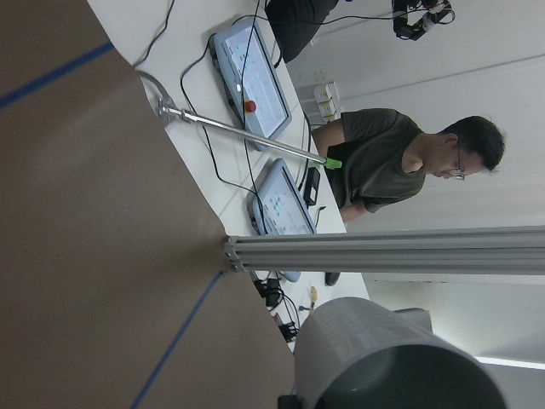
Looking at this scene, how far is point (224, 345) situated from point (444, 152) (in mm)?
1123

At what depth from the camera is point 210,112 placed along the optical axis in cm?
87.1

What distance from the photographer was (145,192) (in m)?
0.561

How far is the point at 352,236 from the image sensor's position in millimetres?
595

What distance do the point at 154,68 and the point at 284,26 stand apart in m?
0.620

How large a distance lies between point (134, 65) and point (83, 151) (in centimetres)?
27.8

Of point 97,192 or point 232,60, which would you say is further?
point 232,60

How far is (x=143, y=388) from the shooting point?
21.12 inches

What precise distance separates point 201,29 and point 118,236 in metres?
0.553

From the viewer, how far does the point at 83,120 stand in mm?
484

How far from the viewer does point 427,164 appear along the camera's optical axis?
1.513 m

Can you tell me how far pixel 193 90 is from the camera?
0.827m

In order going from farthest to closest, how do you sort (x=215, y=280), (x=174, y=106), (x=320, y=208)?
(x=320, y=208)
(x=174, y=106)
(x=215, y=280)

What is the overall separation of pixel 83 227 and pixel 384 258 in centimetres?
40.6

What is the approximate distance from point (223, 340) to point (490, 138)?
1.178 meters

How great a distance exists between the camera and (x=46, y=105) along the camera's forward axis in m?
0.446

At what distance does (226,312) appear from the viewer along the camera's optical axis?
0.703m

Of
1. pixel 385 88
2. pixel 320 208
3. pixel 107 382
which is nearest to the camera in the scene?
pixel 107 382

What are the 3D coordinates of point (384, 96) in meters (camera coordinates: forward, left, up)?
(2.448, -0.689, 0.680)

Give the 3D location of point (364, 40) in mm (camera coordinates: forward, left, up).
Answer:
(2264, -526, 951)

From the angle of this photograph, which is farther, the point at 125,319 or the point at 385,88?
the point at 385,88

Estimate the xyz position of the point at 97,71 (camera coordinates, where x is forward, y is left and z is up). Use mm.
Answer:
(506, 225, 174)

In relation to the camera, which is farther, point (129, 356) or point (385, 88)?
point (385, 88)
